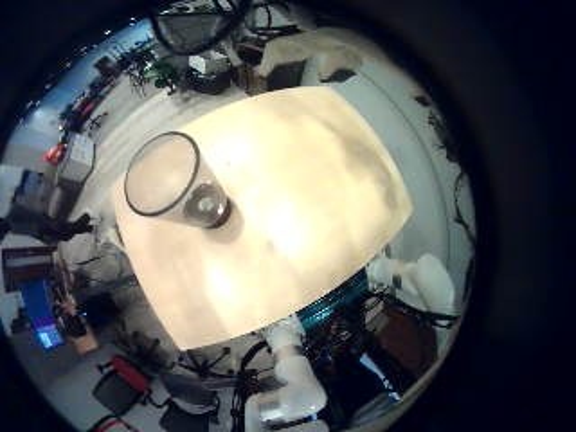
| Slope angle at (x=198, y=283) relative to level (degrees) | 0 |
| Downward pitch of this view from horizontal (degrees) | 71 |
